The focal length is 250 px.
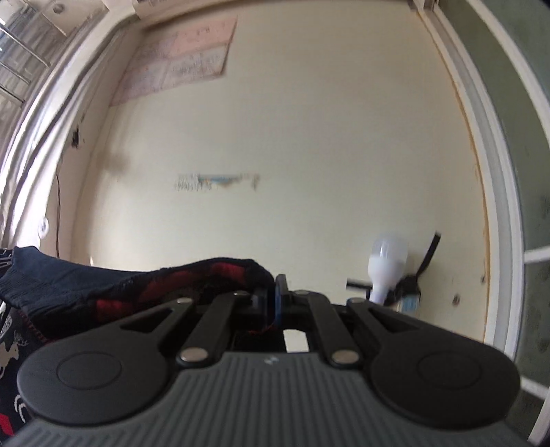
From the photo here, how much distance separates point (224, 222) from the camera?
0.640m

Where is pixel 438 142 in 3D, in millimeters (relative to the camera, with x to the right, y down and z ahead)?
(464, -212, 569)

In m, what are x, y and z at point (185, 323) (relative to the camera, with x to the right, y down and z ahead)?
(-0.027, 0.034, 0.076)

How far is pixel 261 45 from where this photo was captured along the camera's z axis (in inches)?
30.61

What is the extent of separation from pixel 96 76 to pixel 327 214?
1.117 meters

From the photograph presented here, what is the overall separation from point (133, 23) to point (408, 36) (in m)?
1.304

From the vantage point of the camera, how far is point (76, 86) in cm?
79.3

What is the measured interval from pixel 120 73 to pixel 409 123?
48.73 inches

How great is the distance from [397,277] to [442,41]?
2.890 feet

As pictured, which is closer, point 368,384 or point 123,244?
point 368,384

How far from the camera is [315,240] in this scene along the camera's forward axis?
0.583m

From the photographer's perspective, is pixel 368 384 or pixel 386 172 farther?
pixel 386 172

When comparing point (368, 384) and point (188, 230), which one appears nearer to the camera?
point (368, 384)

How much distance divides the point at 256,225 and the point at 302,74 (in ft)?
1.626

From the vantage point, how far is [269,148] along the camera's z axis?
26.10 inches

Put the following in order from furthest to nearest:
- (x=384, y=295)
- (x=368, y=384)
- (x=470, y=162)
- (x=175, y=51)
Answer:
(x=175, y=51) → (x=470, y=162) → (x=384, y=295) → (x=368, y=384)

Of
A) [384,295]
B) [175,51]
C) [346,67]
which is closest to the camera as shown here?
[384,295]

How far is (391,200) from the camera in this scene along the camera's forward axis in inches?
22.24

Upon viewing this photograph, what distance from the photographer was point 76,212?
0.788 metres

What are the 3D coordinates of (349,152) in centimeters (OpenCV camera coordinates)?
(20.6, -17.2, 61.4)

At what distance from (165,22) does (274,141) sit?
1.084 m

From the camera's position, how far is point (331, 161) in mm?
619

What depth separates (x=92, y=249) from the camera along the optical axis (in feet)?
2.389
